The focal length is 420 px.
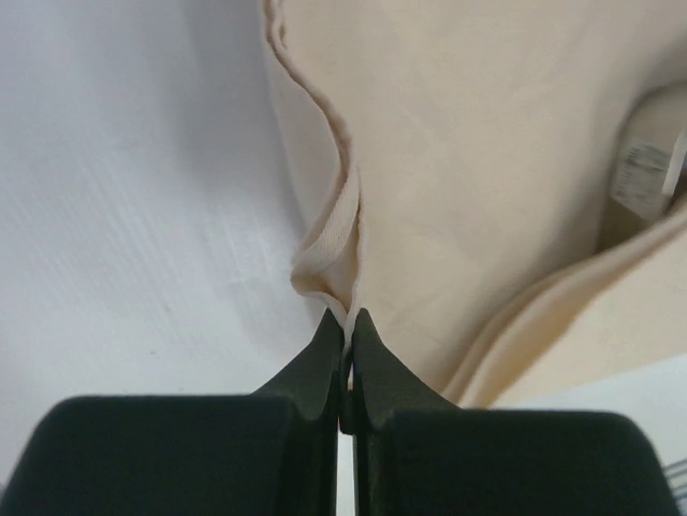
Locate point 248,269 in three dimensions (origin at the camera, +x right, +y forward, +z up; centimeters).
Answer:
(-5.4, 22.3, -0.4)

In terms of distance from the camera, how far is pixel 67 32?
0.524 ft

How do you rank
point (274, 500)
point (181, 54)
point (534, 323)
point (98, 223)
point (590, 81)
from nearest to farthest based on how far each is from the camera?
1. point (274, 500)
2. point (181, 54)
3. point (98, 223)
4. point (590, 81)
5. point (534, 323)

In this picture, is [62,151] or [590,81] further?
[590,81]

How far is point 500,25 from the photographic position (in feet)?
0.636

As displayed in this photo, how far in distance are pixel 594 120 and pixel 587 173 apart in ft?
0.100

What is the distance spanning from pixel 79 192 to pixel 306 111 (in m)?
0.109

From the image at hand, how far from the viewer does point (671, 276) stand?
23.3 centimetres

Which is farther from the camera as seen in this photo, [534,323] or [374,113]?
[534,323]

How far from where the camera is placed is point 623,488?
0.097 ft

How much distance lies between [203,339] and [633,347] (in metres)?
0.268

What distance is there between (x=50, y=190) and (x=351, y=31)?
5.92 inches

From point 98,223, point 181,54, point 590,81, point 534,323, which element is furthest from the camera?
point 534,323

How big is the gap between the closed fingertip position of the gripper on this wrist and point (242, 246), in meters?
0.091

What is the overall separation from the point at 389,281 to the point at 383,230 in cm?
3.3

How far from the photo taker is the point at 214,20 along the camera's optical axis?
0.169m

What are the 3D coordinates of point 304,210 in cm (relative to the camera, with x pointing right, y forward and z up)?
(-2.4, 21.3, 2.6)

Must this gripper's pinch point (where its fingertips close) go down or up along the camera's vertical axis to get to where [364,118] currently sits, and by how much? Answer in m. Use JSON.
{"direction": "up", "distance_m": 0.088}

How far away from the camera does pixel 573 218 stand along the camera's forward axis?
0.843 feet

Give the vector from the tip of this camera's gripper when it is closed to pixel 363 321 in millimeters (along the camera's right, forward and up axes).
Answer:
(5, -20, 2)

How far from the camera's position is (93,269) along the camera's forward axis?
0.671 feet

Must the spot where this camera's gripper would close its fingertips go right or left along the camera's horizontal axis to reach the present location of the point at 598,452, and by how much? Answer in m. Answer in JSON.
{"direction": "right", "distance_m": 0.020}

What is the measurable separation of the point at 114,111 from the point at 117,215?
0.047 m

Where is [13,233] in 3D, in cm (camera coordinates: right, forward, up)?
(-15.4, 18.9, 1.2)

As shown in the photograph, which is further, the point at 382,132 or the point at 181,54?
the point at 382,132

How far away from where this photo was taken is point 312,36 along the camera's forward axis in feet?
0.586

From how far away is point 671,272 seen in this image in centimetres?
23.1
